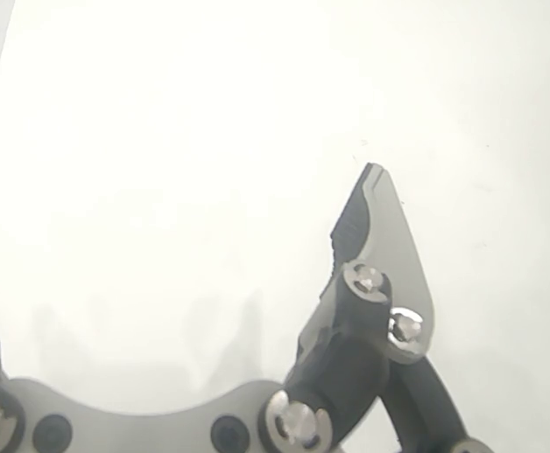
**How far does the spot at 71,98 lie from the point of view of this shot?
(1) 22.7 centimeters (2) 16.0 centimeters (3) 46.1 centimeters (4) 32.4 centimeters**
4

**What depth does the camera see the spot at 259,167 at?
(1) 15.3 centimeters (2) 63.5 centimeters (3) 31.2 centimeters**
3

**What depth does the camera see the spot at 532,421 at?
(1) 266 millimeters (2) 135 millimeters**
1

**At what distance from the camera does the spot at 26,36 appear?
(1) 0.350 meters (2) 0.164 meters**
1

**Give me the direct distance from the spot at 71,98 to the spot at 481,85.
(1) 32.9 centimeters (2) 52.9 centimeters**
1

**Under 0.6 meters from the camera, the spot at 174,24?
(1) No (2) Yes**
2

